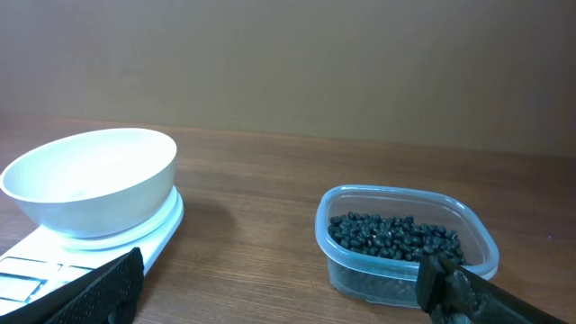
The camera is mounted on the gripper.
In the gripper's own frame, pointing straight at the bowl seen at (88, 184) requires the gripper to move down.
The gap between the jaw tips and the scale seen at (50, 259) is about 317 mm.
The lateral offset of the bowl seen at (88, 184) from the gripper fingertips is 256 mm to the left.
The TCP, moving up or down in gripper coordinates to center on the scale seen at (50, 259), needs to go 142 mm down.
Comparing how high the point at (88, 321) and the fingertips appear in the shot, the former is lower.
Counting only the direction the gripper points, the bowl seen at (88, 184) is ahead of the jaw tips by 255 mm.
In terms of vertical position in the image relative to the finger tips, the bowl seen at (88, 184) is further up.
